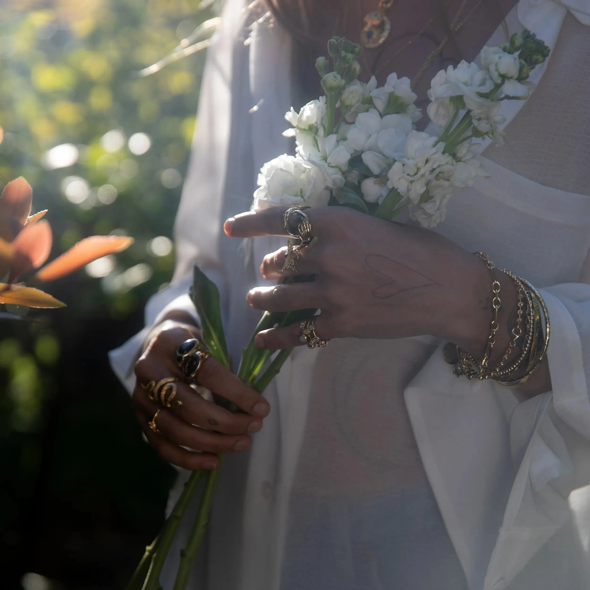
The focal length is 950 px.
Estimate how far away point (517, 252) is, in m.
0.59
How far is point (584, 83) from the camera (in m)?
0.57
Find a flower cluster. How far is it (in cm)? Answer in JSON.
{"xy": [387, 136], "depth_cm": 49.5}
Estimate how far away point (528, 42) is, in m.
0.47
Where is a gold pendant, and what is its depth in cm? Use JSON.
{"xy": [375, 29], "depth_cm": 65.7}
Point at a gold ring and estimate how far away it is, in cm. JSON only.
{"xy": [298, 224], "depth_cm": 51.7}
